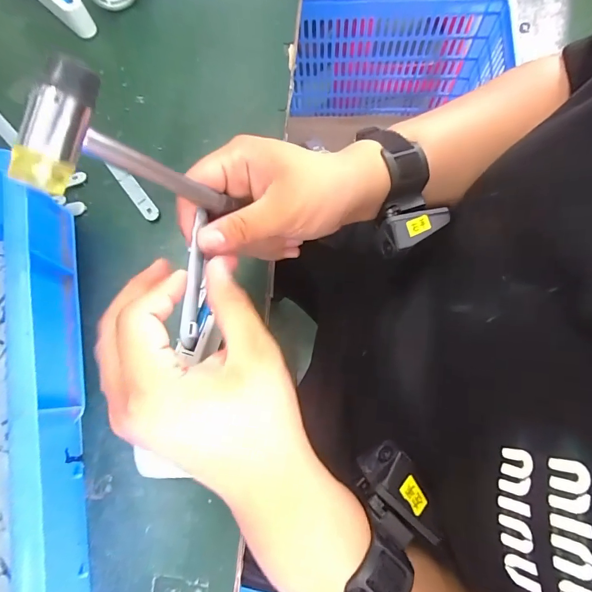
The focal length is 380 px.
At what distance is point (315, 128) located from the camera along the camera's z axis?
121.9cm

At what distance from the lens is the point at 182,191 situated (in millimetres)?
235

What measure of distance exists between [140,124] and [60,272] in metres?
0.181

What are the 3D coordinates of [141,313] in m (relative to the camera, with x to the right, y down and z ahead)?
(-0.081, 0.009, 0.200)

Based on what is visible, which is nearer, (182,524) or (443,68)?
(182,524)

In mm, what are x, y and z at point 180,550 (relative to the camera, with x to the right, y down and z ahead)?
(-96, 211, 316)

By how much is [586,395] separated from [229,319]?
0.184 m

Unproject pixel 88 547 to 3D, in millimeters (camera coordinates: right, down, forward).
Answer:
(-171, 208, 314)

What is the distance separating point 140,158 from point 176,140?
22.2 centimetres

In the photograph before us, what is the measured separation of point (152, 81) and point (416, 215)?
0.330m

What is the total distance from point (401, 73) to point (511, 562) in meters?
1.150

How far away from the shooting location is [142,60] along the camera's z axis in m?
0.429

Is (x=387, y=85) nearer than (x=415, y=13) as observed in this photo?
No

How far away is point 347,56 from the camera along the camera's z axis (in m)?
0.989

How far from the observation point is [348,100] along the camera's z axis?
1136 millimetres

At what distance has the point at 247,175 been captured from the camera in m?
0.259

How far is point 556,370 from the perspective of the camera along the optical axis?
20.4 centimetres

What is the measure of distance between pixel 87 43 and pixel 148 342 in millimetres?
437

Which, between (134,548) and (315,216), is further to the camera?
(134,548)

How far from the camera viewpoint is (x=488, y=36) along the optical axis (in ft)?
2.979

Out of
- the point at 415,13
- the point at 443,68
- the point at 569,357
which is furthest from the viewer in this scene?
the point at 443,68

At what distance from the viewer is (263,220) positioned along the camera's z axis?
0.834 ft

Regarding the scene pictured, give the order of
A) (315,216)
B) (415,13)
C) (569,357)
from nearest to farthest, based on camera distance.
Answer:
(569,357) < (315,216) < (415,13)
